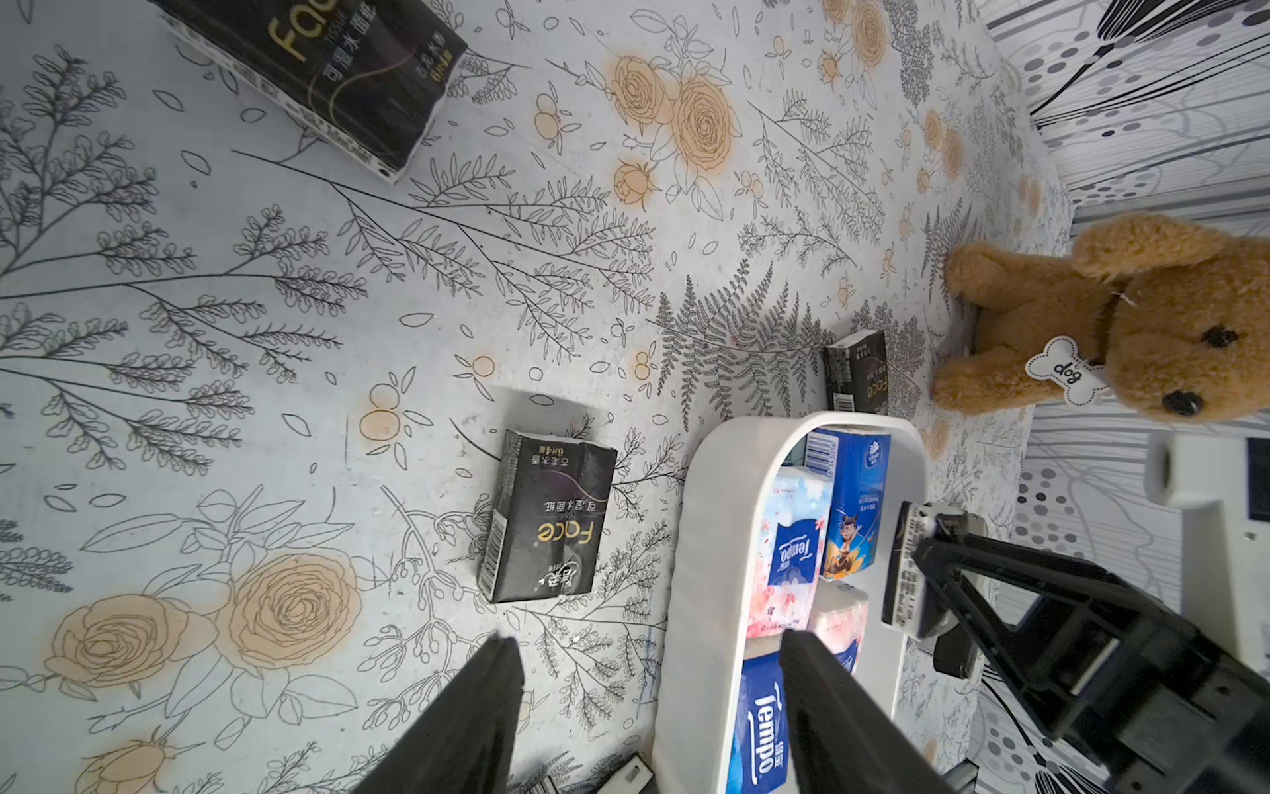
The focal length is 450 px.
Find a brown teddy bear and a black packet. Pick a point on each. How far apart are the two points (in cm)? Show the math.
Brown teddy bear: at (1157, 293), depth ≈ 30.9 cm
Black packet: at (553, 472), depth ≈ 18.1 cm
Difference in the image plane ≈ 40.6 cm
Depth difference = 30.9 - 18.1 = 12.8 cm
Distance = √(difference in the image plane² + depth difference²) = √(40.6² + 12.8²) = 42.6 cm
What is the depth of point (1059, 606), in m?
0.212
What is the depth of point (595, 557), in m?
0.200
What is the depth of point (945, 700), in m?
0.539
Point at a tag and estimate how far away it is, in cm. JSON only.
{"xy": [1060, 368], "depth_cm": 35.9}
